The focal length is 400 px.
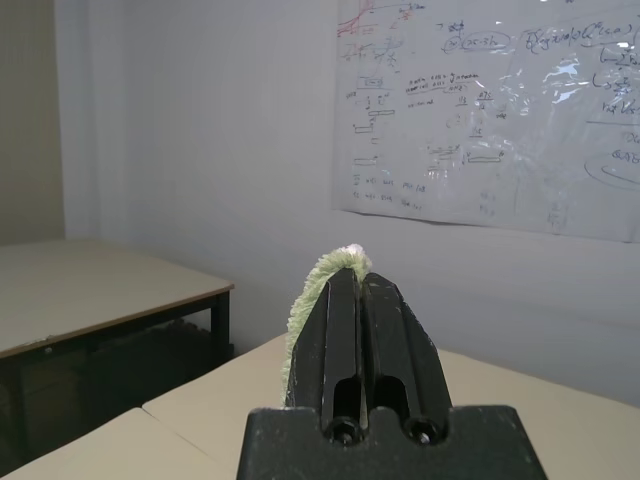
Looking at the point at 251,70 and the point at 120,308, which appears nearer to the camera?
the point at 120,308

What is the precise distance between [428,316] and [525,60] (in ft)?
2.691

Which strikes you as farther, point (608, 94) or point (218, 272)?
point (218, 272)

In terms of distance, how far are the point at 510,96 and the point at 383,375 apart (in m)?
1.262

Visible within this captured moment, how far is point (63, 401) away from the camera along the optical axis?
1.534m

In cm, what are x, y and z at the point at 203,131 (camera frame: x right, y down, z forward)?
(-47.0, -46.6, 167.0)

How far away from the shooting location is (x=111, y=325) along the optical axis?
104.5 cm

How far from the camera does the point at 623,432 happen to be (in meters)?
0.700

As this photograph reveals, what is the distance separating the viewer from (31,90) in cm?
180.2

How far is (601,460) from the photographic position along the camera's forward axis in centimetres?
62.9

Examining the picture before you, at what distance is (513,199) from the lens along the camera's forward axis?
1156 mm

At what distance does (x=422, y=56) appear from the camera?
1210 millimetres

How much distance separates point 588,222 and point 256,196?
3.672 ft

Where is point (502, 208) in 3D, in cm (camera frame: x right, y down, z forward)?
(55.9, -9.8, 117.1)

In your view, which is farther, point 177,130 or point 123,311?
point 177,130

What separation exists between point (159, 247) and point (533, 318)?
1.613 metres

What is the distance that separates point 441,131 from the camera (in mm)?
1217

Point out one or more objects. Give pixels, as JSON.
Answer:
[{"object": "towel", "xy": [311, 290]}]
